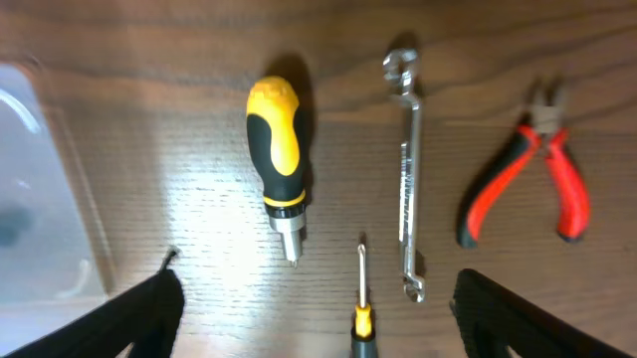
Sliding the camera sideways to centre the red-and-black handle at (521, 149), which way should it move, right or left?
right

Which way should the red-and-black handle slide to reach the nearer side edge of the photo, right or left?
right

